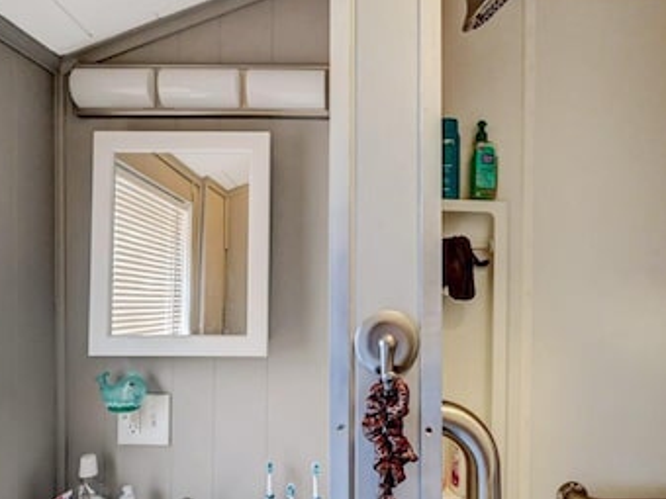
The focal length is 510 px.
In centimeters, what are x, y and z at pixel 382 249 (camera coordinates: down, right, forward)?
(0, 5, 51)

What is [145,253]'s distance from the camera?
1295 mm

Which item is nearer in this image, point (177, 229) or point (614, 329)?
point (614, 329)

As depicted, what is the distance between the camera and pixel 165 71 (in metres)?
1.27

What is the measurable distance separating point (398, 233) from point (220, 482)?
1058 mm

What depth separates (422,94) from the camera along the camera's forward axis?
1.67ft

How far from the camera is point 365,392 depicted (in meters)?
0.50

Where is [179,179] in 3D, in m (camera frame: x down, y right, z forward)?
(-0.17, -0.38, 1.30)

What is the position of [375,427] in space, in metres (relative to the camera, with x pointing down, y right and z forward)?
(0.17, 0.04, 0.47)

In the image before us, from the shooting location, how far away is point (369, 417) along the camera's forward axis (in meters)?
0.48

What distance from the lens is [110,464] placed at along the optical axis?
1300 mm

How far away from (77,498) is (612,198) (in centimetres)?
141

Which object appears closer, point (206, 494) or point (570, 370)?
point (570, 370)

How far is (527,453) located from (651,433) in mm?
243

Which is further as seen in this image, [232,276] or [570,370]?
[232,276]

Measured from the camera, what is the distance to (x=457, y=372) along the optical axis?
3.32 feet

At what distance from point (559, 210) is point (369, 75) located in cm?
66

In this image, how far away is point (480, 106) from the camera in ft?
3.46

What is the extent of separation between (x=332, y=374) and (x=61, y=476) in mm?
1149

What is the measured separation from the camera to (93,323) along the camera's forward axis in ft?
4.15

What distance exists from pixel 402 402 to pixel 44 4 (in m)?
1.14
